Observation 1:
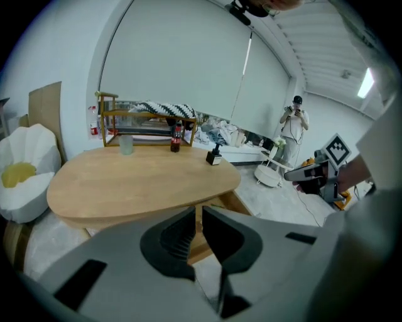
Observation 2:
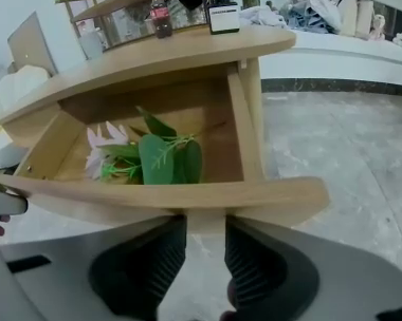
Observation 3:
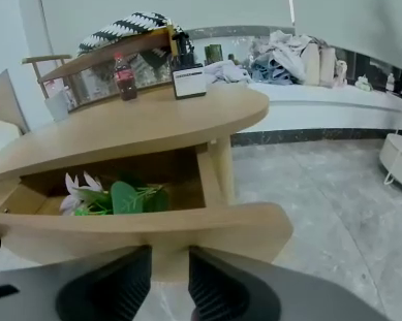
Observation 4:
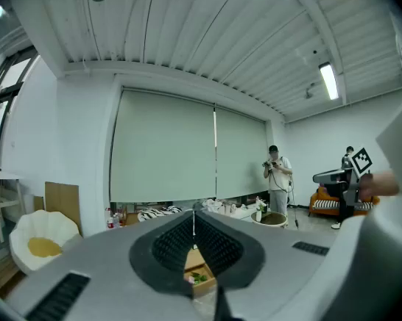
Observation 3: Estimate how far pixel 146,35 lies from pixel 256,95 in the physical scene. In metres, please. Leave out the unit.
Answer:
0.476
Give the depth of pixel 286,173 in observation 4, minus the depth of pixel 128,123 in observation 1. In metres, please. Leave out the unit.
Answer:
1.017
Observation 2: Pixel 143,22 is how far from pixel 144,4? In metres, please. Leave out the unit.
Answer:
0.108
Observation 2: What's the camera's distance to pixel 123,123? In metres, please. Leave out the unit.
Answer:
0.290
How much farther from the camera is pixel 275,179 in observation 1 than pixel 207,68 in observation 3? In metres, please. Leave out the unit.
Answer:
0.197
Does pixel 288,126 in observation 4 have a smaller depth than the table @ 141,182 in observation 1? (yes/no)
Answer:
no
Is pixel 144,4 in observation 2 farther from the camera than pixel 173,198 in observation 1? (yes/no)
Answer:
yes
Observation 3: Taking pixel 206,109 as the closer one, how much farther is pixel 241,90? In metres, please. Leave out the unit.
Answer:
0.122
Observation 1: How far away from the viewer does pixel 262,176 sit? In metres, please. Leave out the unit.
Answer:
1.309
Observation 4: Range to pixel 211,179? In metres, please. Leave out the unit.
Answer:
1.981
